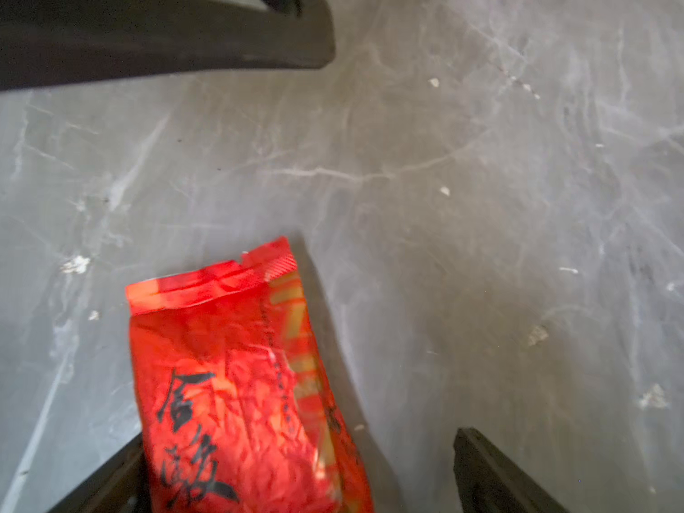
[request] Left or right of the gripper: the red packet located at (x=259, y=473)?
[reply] Left
